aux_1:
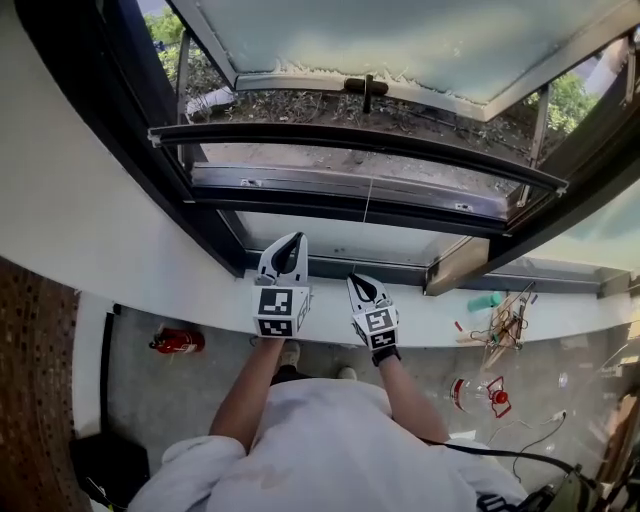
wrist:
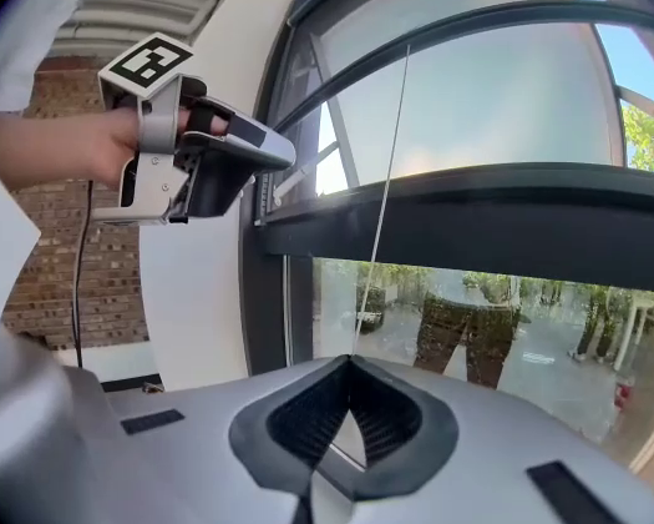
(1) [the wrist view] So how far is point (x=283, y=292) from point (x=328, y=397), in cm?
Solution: 48.5
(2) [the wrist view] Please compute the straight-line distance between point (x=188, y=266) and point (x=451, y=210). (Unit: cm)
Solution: 53.6
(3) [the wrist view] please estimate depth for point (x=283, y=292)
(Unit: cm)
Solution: 55.0
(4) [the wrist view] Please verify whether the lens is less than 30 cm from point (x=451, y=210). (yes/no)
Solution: yes
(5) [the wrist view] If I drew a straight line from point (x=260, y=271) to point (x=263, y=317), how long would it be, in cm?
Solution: 13.4
